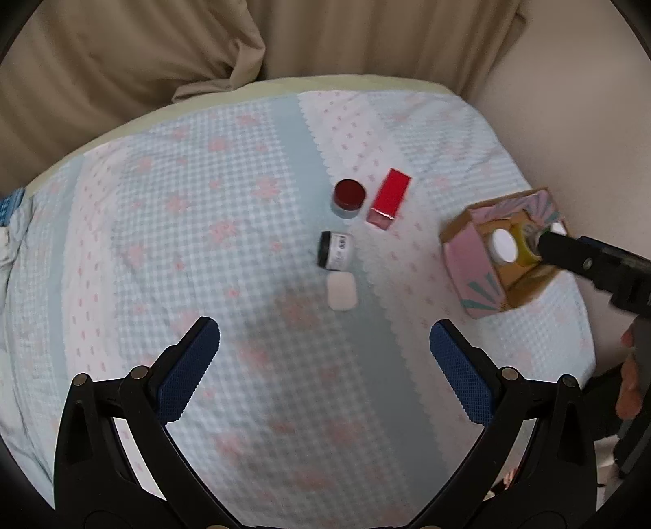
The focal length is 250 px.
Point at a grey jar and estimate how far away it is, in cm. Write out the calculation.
Position in the image: (335, 256)
Edges: (332, 270), (338, 232)
Apparent span = sqrt((338 - 332)**2 + (270 - 232)**2) = 38 px
True span ~ 5.4 cm
Depth = focal length * true span / apparent span = 250 * 5.4 / 38 = 35.5 cm
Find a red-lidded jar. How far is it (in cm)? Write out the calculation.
Position in the image: (349, 197)
Edges: (332, 193), (362, 203)
Apparent span = sqrt((362 - 332)**2 + (203 - 193)**2) = 32 px
True span ~ 4.9 cm
Depth = focal length * true span / apparent span = 250 * 4.9 / 32 = 38.3 cm
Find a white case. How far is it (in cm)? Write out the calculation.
Position in the image: (343, 291)
Edges: (340, 272), (343, 311)
Apparent span = sqrt((343 - 340)**2 + (311 - 272)**2) = 39 px
True span ~ 5.7 cm
Depth = focal length * true span / apparent span = 250 * 5.7 / 39 = 36.5 cm
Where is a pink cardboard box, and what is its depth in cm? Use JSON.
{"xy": [464, 265], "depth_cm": 35.9}
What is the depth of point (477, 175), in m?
0.49
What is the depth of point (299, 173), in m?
0.42
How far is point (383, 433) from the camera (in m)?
0.28
